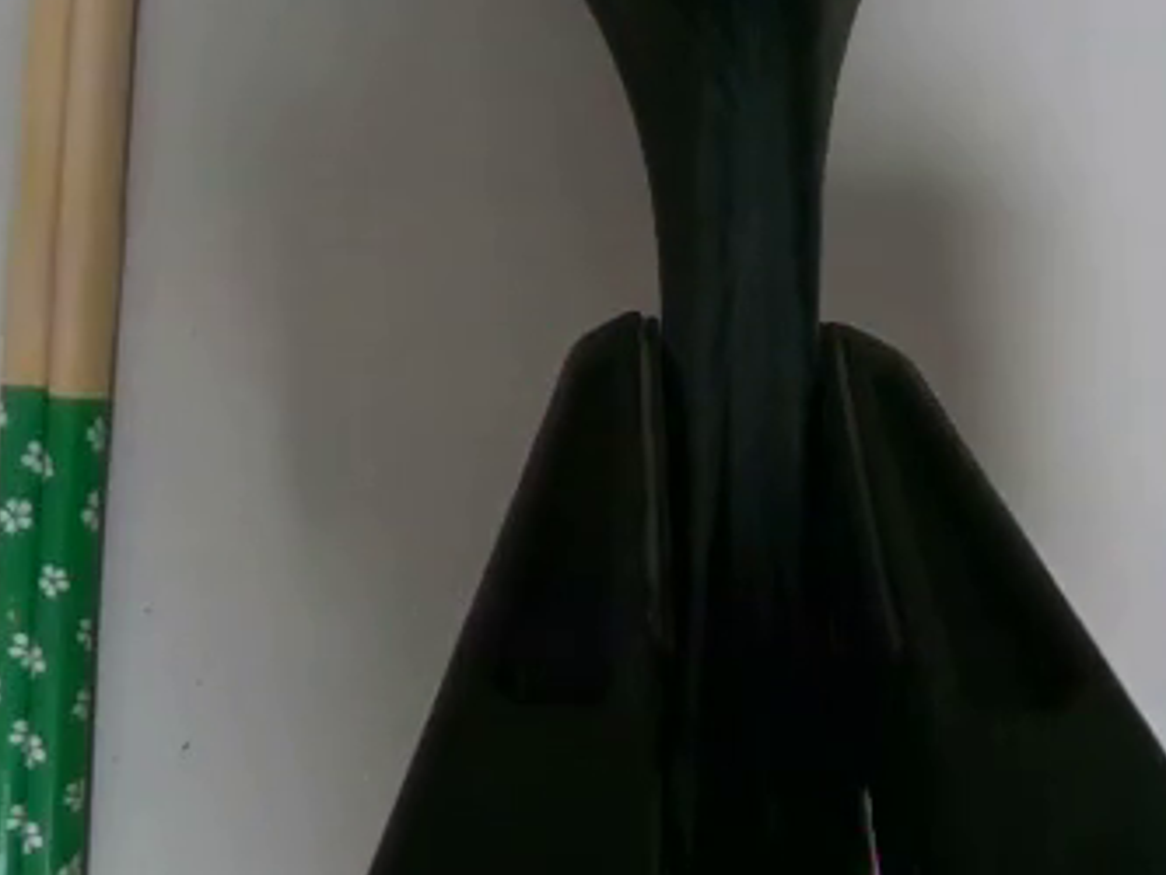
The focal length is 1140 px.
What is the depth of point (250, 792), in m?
0.17
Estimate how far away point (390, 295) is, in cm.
16.5
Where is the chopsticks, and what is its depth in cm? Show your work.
Pixel: (64, 358)
Endpoints: (4, 344), (115, 351)
Size in the image = √((115 − 4)² + (351 − 344)²) = 111 px
Actual size ≈ 1.5 cm
Distance from the camera = focal length × actual size ÷ size in the image = 1140 × 1.5 ÷ 111 = 15.4 cm
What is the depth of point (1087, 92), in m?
0.17
